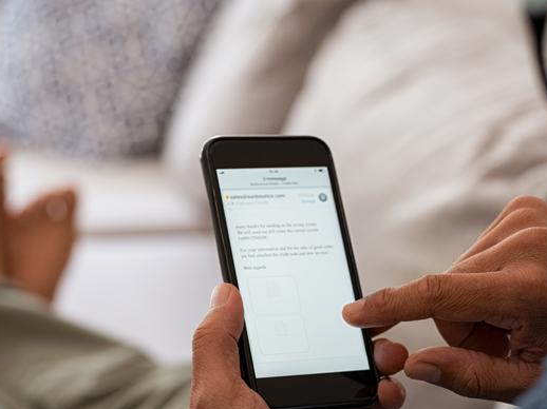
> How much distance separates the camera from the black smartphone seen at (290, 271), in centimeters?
roughly 72.0 centimeters
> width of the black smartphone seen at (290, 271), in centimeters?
roughly 6.1 centimeters
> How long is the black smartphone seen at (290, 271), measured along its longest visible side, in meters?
roughly 0.132 meters
